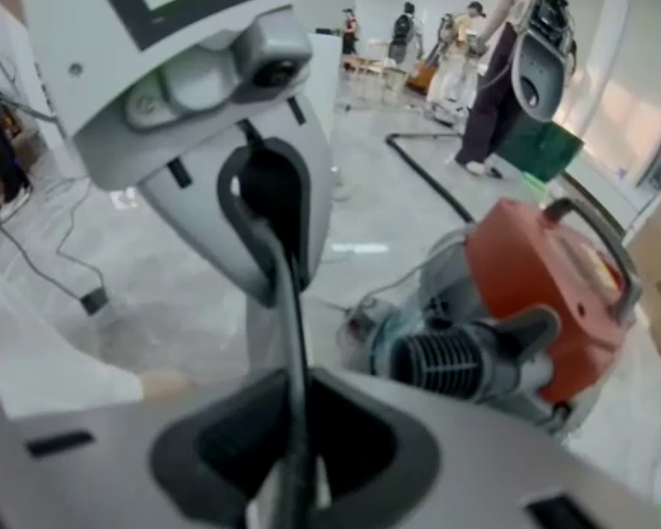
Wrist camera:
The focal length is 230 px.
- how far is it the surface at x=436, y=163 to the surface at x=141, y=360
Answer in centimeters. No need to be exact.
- Estimated: 167 cm.
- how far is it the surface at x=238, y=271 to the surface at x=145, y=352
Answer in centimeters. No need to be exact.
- Estimated: 55 cm.
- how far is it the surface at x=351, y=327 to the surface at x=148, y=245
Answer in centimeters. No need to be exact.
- Estimated: 70 cm.
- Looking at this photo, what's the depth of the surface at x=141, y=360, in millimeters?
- Estimated at 414 mm.
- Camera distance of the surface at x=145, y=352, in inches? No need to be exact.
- Roughly 17 in from the viewpoint.
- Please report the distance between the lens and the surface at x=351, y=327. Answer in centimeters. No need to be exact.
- Maybe 53 cm.
